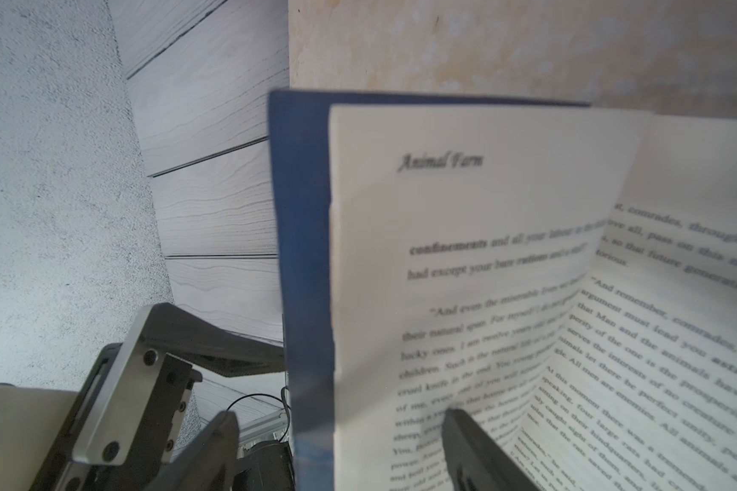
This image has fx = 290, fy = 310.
**Question:** Still short of the book seen at (x=617, y=298) after the jaws advance 0.62 in straight ahead? Answer in JSON.
**Answer:** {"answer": true}

**Question:** am i left of the book seen at (x=617, y=298)
Answer in JSON.
**Answer:** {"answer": true}

**Question:** The page seen at (x=640, y=413) left of the gripper? Answer in JSON.
**Answer:** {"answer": false}

**Question:** Vertical offset of the book seen at (x=617, y=298) w.r.t. gripper axis, tool frame. Report lengths in inches. Answer in JSON. Use signs: + is down.
**Answer:** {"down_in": -0.7}

